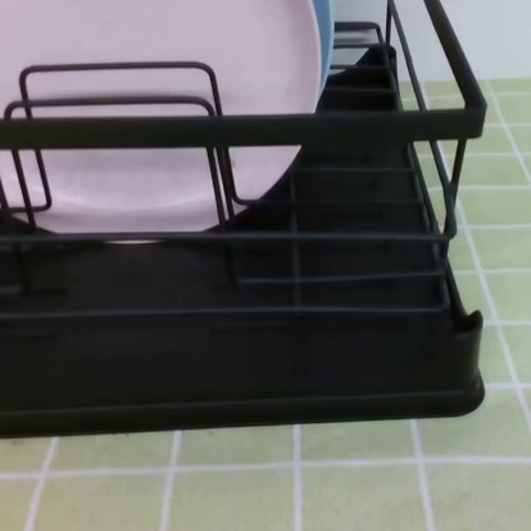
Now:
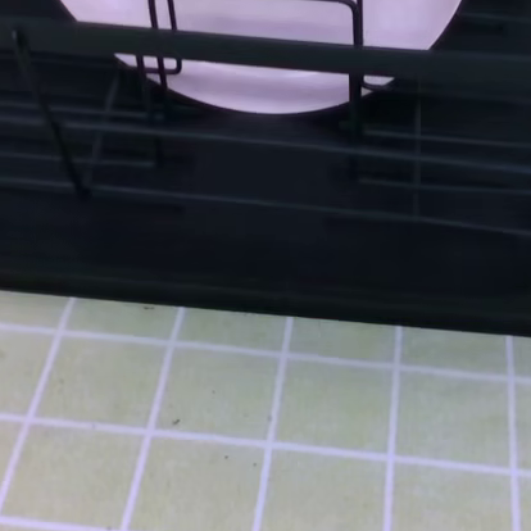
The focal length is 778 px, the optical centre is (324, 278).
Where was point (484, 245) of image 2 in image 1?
[373, 333]
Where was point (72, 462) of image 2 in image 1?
out of view
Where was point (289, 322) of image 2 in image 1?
[176, 436]
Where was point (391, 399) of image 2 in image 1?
[294, 499]
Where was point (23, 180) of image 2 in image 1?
out of view
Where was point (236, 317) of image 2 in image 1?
[117, 438]
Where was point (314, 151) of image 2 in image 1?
[194, 269]
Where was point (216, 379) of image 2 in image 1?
[94, 505]
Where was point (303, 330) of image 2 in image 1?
[192, 442]
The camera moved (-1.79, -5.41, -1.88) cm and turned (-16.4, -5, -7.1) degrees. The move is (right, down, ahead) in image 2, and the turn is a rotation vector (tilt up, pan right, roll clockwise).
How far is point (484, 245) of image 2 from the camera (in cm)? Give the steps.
Match in image 1: (373, 333)
Lens distortion: small
Corrected for the turn = (373, 333) rotated by (16.4, 5, 7.1) degrees = (450, 118)
Disparity in y = 118 − 245 = -127 px
Pixels from centre = 118 − 278 = -160 px
Depth = (focal length × move down − pixels from centre × move ahead) / disparity = (778 × (-5.41) − (-160) × (-1.88)) / (-127) = (-4208.98 − 300.8) / (-127) = -4509.78 / (-127) = 35.5 cm
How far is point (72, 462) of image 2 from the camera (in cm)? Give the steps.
Match in image 1: out of view, so can't triangulate
Depth ≈ 30.5 cm
